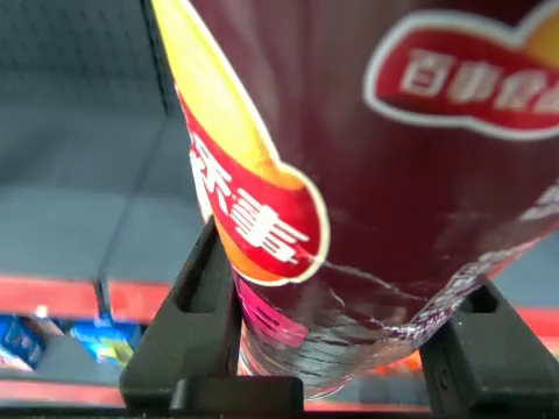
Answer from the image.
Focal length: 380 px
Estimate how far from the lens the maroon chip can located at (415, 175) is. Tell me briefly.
4.7 cm or so.
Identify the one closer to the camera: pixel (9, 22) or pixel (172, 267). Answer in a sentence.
I'd say pixel (172, 267).
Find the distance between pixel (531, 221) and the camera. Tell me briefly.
Roughly 5.2 cm from the viewpoint.
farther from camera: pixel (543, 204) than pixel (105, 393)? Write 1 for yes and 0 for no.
0
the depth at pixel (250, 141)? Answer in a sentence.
I'd say 5.1 cm.
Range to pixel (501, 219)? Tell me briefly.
About 5.1 cm.
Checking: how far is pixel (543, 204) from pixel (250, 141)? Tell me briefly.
Around 4.0 cm, point to point.
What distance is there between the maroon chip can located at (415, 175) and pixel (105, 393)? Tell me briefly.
Approximately 83.0 cm.
